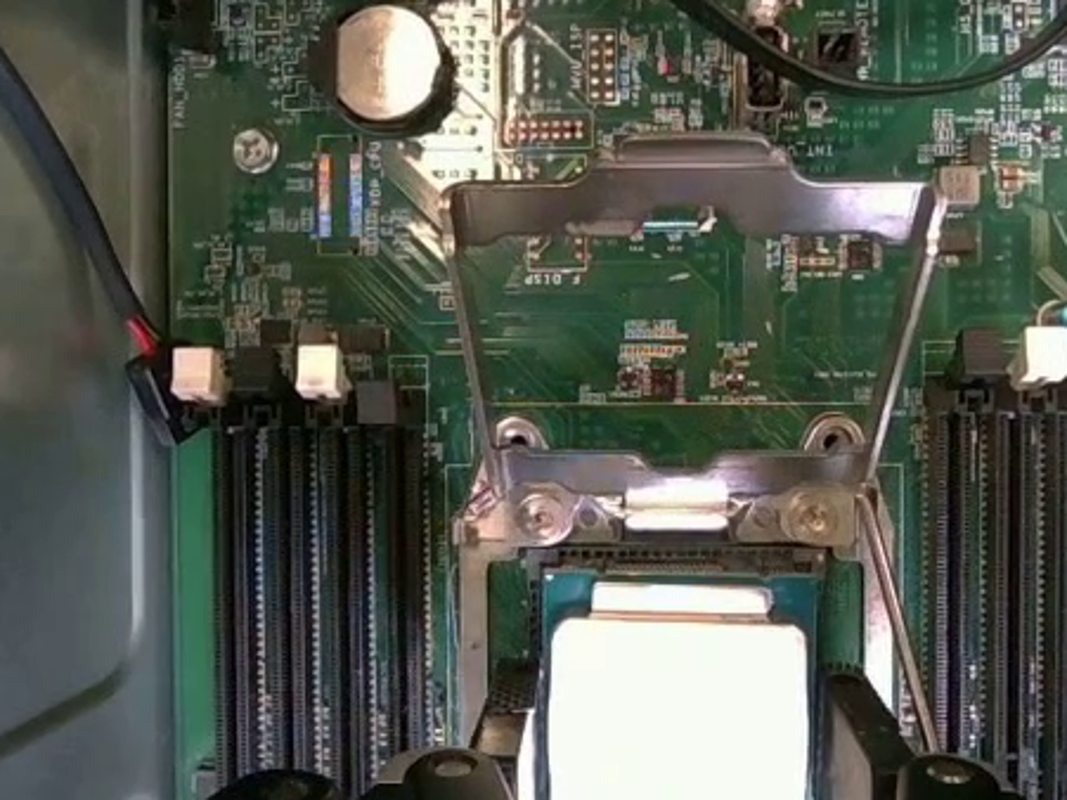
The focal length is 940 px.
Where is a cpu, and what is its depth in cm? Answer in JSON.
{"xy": [675, 746], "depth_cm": 15.3}
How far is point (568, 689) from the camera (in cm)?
15.4
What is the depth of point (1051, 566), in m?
0.158
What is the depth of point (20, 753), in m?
0.130
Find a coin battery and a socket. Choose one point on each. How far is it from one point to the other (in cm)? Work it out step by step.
Coin battery: pixel (389, 67), depth ≈ 16.0 cm
Socket: pixel (665, 519), depth ≈ 15.7 cm
Gap across the image ≈ 9.1 cm
Depth gap = 16.0 - 15.7 = 0.3 cm
Total distance = √(gap across the image² + depth gap²) = √(9.1² + 0.3²) = 9.1 cm
